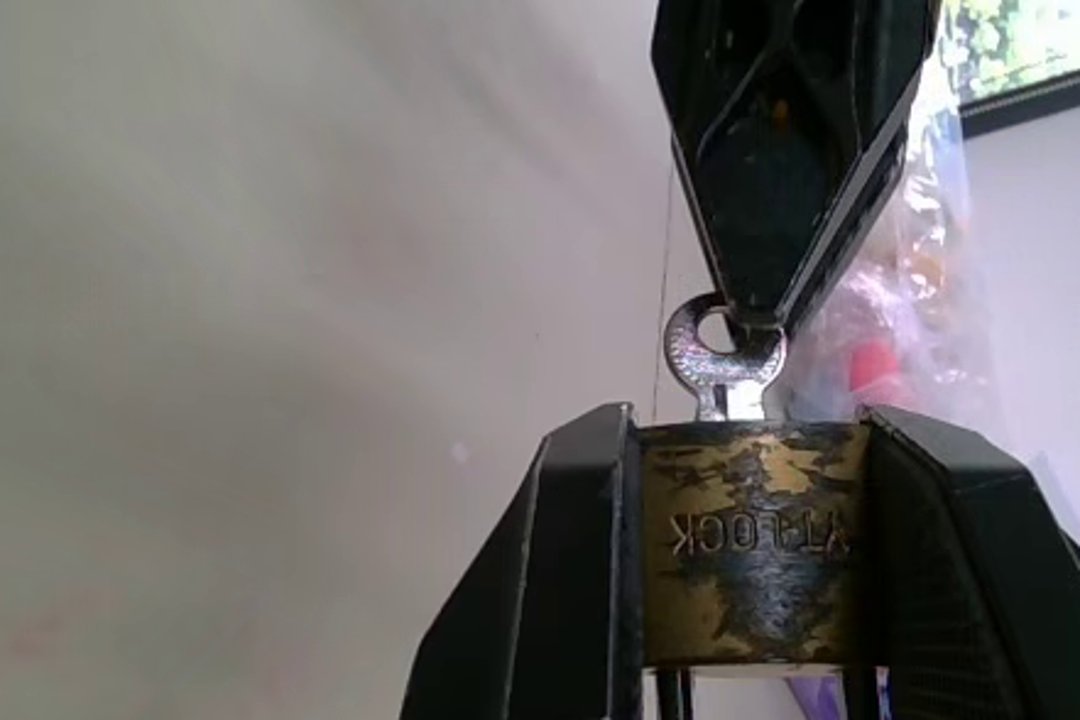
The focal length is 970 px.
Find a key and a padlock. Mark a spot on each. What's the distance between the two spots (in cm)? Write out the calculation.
Key: at (723, 363), depth ~ 10.4 cm
Padlock: at (757, 576), depth ~ 9.0 cm
Gap across the image ~ 2.0 cm
Depth gap = 10.4 - 9.0 = 1.4 cm
Distance = sqrt(gap across the image**2 + depth gap**2) = sqrt(2.0**2 + 1.4**2) = 2.4 cm
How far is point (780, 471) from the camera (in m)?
0.093
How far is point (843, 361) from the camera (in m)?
0.429
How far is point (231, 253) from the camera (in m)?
0.187
